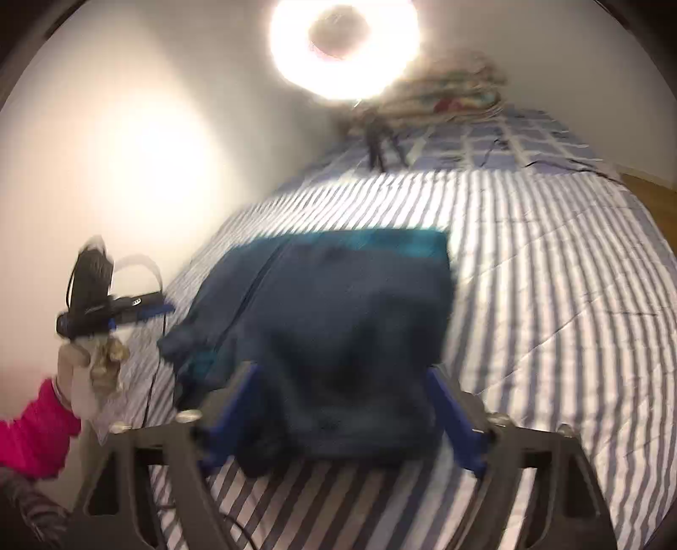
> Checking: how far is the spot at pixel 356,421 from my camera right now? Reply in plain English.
I'd say 14.3 cm.
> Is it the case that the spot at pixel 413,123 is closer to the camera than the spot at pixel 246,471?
nope
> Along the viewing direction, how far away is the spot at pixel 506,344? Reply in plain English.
It's 18.0 cm away.
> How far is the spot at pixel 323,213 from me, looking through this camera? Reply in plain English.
I'd say 47.4 cm.
